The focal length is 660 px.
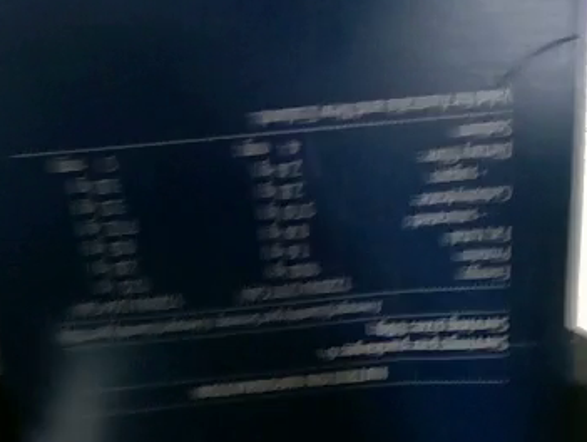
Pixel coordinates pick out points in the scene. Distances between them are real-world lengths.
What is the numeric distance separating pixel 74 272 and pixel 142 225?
1.1cm

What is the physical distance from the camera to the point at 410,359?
85 mm

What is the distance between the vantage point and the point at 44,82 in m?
0.073

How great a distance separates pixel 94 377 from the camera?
0.280 feet

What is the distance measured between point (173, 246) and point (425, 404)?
0.039m

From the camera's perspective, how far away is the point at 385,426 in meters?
0.088

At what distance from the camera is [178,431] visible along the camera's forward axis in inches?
3.49

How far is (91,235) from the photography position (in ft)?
0.260

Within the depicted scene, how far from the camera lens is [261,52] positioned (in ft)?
0.238

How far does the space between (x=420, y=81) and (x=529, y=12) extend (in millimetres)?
14

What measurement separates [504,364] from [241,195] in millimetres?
41

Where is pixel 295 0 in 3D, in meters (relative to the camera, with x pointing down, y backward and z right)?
(-0.024, -0.070, 0.000)

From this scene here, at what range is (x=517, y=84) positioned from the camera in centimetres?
7.4

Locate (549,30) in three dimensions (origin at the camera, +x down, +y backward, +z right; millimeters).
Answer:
(-21, -73, 29)

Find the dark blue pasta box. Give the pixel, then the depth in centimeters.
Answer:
(266, 133), 7.6 centimeters
